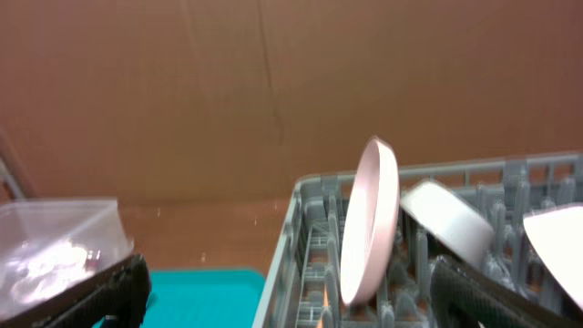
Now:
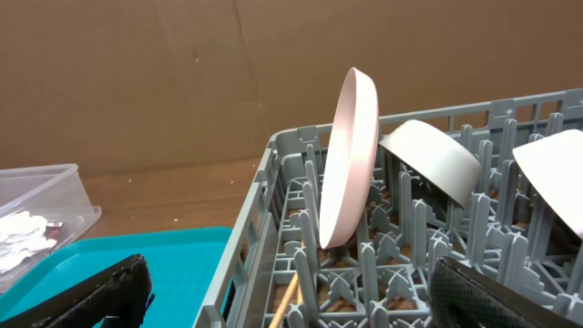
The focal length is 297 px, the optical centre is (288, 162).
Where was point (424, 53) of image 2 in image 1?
[441, 109]
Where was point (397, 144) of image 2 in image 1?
[415, 207]
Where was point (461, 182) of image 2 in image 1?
[474, 245]
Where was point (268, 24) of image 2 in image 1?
[295, 78]
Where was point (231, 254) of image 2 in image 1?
[266, 307]
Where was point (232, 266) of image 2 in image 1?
[267, 318]
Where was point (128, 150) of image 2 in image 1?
[159, 184]
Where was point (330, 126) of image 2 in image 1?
[351, 179]
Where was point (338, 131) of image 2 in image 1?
[359, 189]
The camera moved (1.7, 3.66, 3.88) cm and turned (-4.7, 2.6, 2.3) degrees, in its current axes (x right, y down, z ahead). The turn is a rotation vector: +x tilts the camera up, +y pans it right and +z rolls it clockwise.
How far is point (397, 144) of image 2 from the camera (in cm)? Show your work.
Match in image 1: (415, 207)
Lens distortion: small
Corrected for the turn = (415, 207) rotated by (4.7, -2.6, -2.3) degrees = (400, 177)
Parallax in y = 177 - 144 = 33 px
Pixels from centre = 177 - 162 = 15 px
Depth = (focal length · move down - pixels from centre · move ahead) / parallax = (297 · 3.66 - 15 · 3.88) / 33 = (1087.02 - 58.2) / 33 = 1028.82 / 33 = 31.2 cm
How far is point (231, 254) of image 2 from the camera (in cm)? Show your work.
Match in image 1: (266, 307)
Lens distortion: small
Corrected for the turn = (266, 307) rotated by (4.7, -2.6, -2.3) degrees = (259, 279)
Parallax in x = 259 - 231 = 28 px
Pixels from centre = 259 - 288 = -29 px
Depth = (focal length · move right - pixels from centre · move ahead) / parallax = (297 · 1.7 - (-29) · 3.88) / 28 = (504.9 - (-112.52)) / 28 = 617.42 / 28 = 22.1 cm
